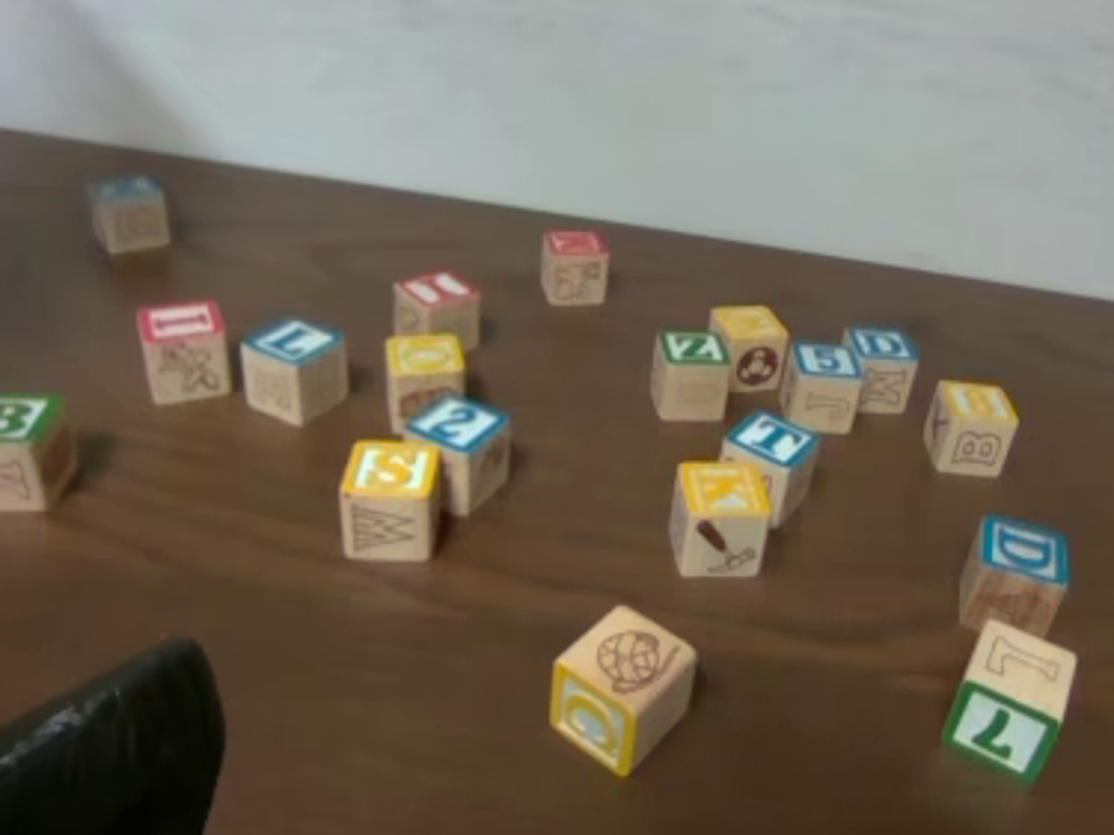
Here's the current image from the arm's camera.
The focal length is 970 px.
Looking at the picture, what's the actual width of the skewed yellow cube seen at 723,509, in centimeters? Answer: roughly 3.5 cm
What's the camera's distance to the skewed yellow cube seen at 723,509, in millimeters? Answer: About 338 mm from the camera.
